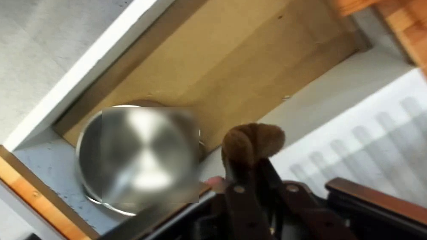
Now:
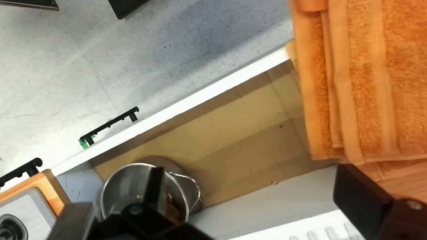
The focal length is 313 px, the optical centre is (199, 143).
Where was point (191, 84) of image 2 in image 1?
hidden
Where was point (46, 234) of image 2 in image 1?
[20, 229]
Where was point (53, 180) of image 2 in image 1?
[8, 157]
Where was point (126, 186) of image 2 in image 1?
[106, 146]
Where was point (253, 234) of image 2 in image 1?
[280, 154]
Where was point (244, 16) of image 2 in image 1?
out of view
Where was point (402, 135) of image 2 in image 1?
out of view
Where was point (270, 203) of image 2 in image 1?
[289, 116]
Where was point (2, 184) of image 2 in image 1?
out of view
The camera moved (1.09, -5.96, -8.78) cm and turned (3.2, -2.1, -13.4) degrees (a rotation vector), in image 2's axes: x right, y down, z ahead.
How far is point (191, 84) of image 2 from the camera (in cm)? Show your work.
Match in image 1: hidden, so can't triangulate
Estimated depth ≈ 91.3 cm
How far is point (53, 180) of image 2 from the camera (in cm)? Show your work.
Match in image 1: (8, 157)
Lens distortion: small
With the camera's turn undone = (8, 157) rotated by (-3.2, 2.1, 13.4) degrees = (23, 131)
Disparity in y = 131 - 180 = -49 px
Pixels from centre = 131 - 143 = -12 px
Depth = (focal length · move down - pixels from centre · move ahead) / disparity = (313 · (-5.96) - (-12) · (-8.78)) / (-49) = (-1865.48 - 105.36) / (-49) = -1970.84 / (-49) = 40.2 cm
